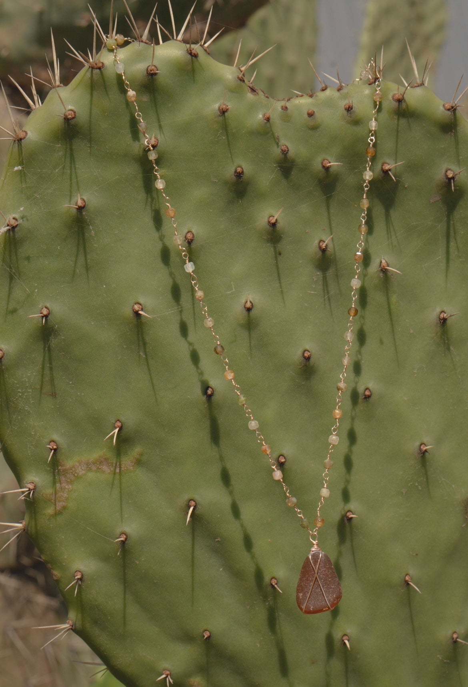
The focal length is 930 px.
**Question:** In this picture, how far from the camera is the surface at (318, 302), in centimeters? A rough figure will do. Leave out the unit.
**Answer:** 40

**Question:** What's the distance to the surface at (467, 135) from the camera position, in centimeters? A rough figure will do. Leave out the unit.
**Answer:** 40

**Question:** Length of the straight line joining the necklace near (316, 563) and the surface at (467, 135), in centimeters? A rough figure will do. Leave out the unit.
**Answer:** 19

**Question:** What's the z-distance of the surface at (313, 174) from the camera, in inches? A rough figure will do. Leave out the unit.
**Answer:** 16

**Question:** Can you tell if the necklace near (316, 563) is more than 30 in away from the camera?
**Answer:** no

